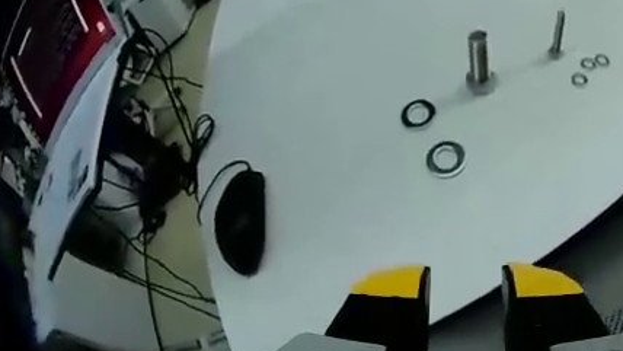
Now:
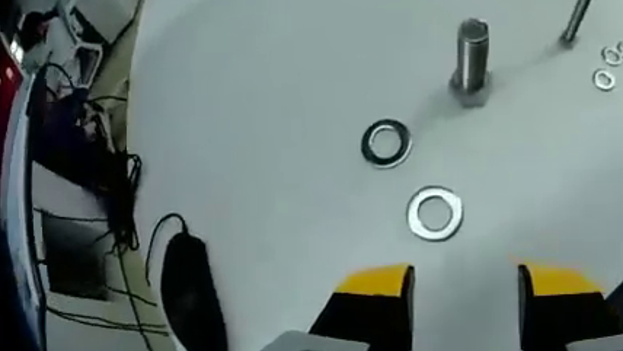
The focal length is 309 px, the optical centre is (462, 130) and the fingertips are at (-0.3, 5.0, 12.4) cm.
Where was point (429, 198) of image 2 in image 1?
[445, 149]
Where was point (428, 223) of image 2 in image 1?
[442, 166]
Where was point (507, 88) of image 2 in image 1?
[508, 83]
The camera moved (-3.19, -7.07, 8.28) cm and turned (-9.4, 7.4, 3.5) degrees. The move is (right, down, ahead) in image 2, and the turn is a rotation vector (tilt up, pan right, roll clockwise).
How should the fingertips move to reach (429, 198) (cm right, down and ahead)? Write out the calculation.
Same point in image 1: (445, 149)
Lens distortion: small
Corrected for the turn = (445, 149) rotated by (9.4, -7.4, -3.5) degrees = (404, 100)
Parallax in y = 100 - 198 = -98 px
Pixels from centre = 100 - 130 = -30 px
Depth = (focal length * move down - pixels from centre * move ahead) / parallax = (309 * (-7.07) - (-30) * 8.28) / (-98) = (-2184.63 - (-248.4)) / (-98) = -1936.23 / (-98) = 19.8 cm
Right of the camera = (x - centre x) * depth / focal length = (429 - 462) * 19.8 / 309 = -2.1 cm
Down from the camera = (y - centre y) * depth / focal length = (198 - 130) * 19.8 / 309 = 4.4 cm
From the fingertips = (right, down, depth) - fingertips = (-2.1, 4.4, 19.8) - (-0.3, 5.0, 12.4) = (-1.8, -0.6, 7.4) cm
Between the fingers? no
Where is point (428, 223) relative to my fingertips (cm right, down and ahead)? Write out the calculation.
Same point in image 1: (442, 166)
Lens distortion: small
Corrected for the turn = (442, 166) rotated by (9.4, -7.4, -3.5) degrees = (402, 118)
Parallax in y = 118 - 223 = -105 px
Pixels from centre = 118 - 130 = -12 px
Depth = (focal length * move down - pixels from centre * move ahead) / parallax = (309 * (-7.07) - (-12) * 8.28) / (-105) = (-2184.63 - (-99.36)) / (-105) = -2085.27 / (-105) = 19.9 cm
Right of the camera: about -2.2 cm
Down from the camera: about 6.2 cm
From the fingertips = (right, down, depth) - fingertips = (-2.2, 6.2, 19.9) - (-0.3, 5.0, 12.4) = (-1.9, 1.2, 7.5) cm
Between the fingers? no
